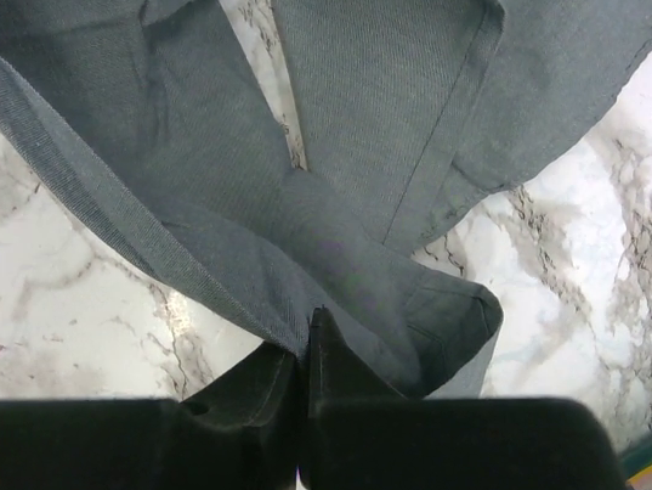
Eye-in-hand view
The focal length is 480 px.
- Camera-to-spot at pixel <409, 26> range? (Unit: meters) Roughly is fine.
- 0.21 meters
- In terms of distance to the camera, which is greater: the spot at pixel <438, 333> or the spot at pixel <403, 26>?
- the spot at pixel <438, 333>
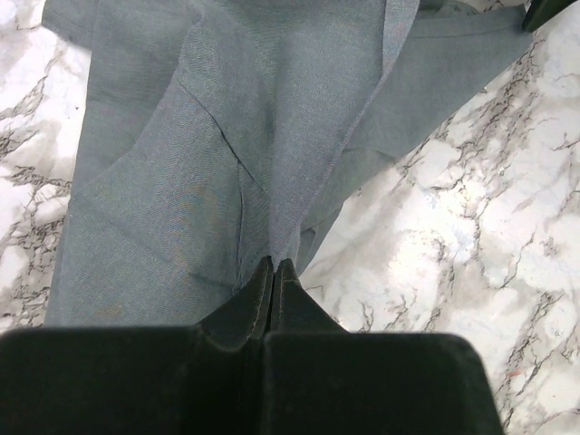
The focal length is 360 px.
- Camera-to-spot at pixel <375, 236> range? (Unit: meters) Roughly is fine.
- 0.28 meters
- In terms of distance to the camera, which is greater: the spot at pixel <544, 82> or the spot at pixel <58, 240>?
- the spot at pixel <544, 82>
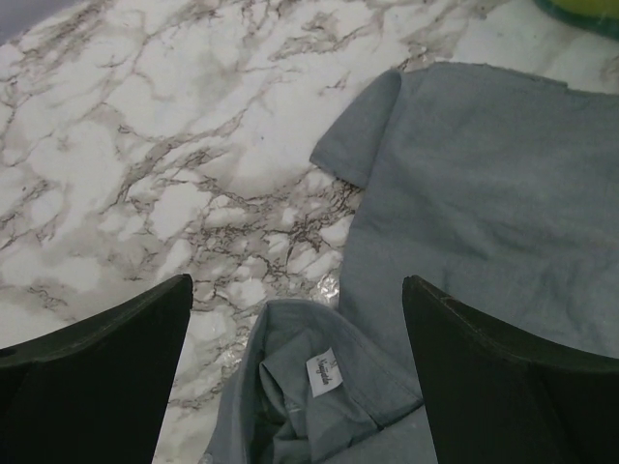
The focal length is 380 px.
- Camera-to-spot at pixel <268, 298> range? (Unit: meters) Roughly is fine.
- 0.30 meters
- In terms of distance to the camera, which is greater: the spot at pixel <314, 30> or the spot at pixel <463, 333>?
- the spot at pixel <314, 30>
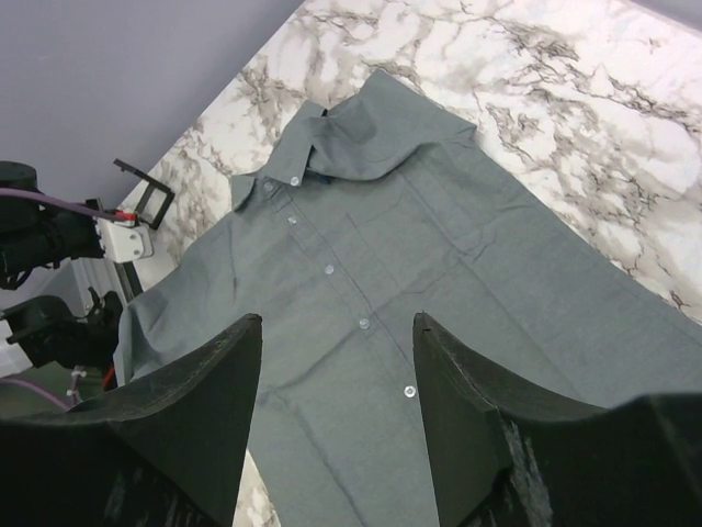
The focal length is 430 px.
- Camera-to-spot at pixel <495, 358> range? (Unit: meters) Roughly is fine.
- 0.41 meters
- In terms of distance to the camera, which is greater: the spot at pixel <205, 290> or the spot at pixel <585, 69>?
- the spot at pixel <205, 290>
